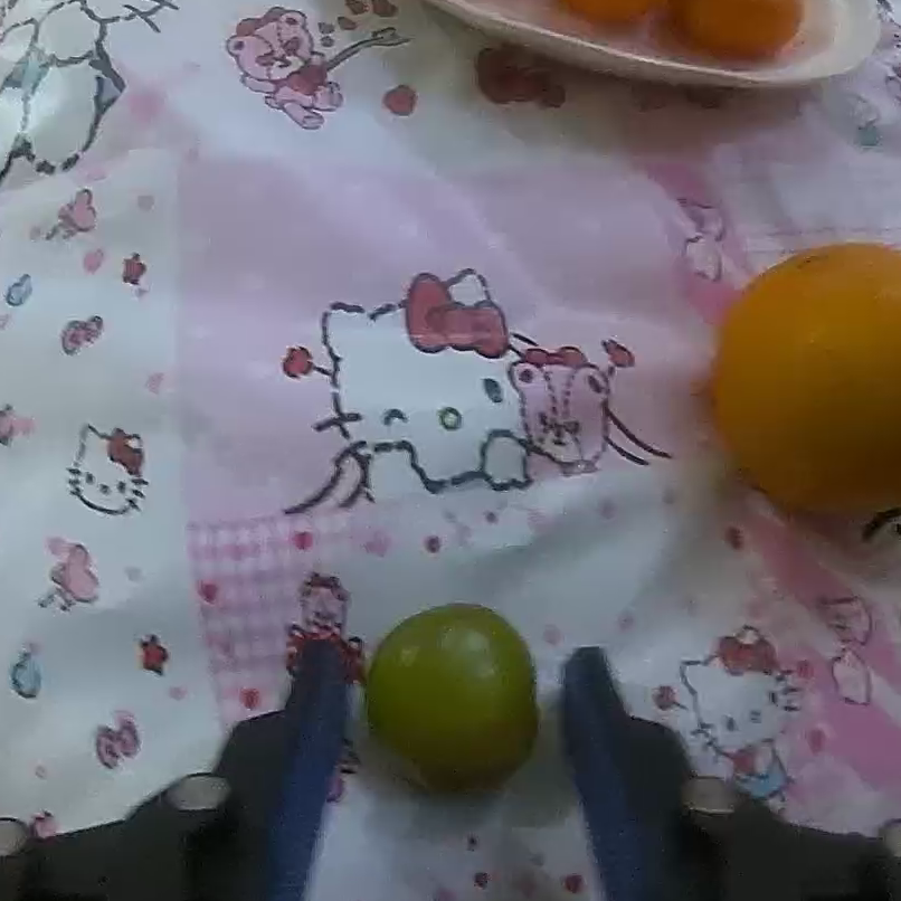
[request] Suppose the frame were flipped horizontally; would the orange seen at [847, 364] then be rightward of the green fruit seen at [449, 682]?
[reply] no
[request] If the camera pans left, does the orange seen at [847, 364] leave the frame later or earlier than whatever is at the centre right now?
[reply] earlier
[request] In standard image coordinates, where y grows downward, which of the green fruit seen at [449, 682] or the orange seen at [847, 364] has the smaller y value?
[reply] the orange
